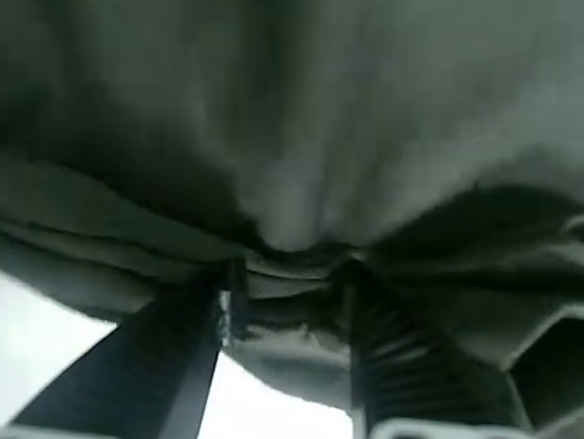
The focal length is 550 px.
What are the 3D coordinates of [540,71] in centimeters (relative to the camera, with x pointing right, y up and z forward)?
(4.9, 2.9, 10.9)

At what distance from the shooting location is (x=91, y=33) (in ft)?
0.360

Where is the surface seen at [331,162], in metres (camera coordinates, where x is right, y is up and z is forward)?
(0.009, 0.013, 0.122)

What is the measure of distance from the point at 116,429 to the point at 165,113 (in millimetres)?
65

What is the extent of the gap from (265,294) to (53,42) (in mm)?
75

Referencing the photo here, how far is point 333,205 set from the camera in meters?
0.129

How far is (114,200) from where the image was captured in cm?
12.9

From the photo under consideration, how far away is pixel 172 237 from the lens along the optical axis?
0.132 meters

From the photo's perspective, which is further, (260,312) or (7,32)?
(260,312)

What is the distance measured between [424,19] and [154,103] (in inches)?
2.27

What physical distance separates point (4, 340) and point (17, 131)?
0.067m

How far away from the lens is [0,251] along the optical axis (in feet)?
0.428

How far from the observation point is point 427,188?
0.123 metres

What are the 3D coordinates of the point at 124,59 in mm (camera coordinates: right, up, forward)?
(-35, 33, 112)

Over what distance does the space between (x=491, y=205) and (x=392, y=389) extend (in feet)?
0.176

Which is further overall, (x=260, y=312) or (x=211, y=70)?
(x=260, y=312)

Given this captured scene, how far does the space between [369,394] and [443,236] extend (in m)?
0.051

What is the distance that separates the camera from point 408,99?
0.373 ft

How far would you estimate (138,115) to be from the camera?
119 millimetres

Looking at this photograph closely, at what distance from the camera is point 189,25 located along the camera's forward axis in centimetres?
10.9
